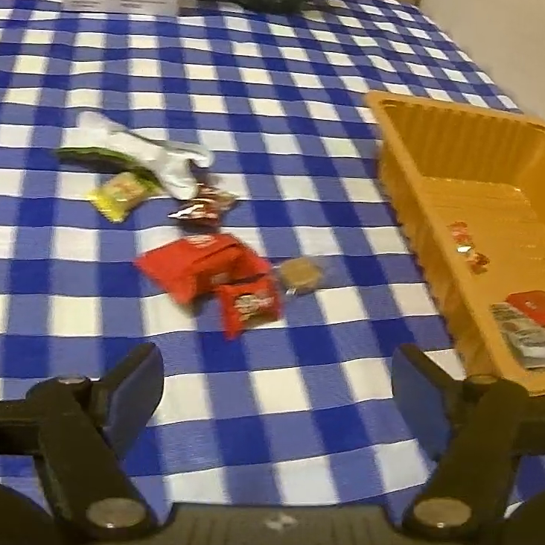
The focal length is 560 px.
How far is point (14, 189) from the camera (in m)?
0.35
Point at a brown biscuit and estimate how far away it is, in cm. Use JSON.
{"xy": [302, 275], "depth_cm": 35.0}
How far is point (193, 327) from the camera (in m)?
0.31
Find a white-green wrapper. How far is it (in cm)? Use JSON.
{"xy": [138, 150], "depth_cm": 38.4}
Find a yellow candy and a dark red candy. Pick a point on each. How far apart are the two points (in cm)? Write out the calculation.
Yellow candy: pixel (121, 193), depth ~ 36.8 cm
Dark red candy: pixel (207, 204), depth ~ 37.0 cm
Difference in the image plane ~ 6.0 cm
Depth difference = 37.0 - 36.8 = 0.2 cm
Distance = sqrt(difference in the image plane**2 + depth difference**2) = sqrt(6.0**2 + 0.2**2) = 6.0 cm
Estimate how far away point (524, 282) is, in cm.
41.1
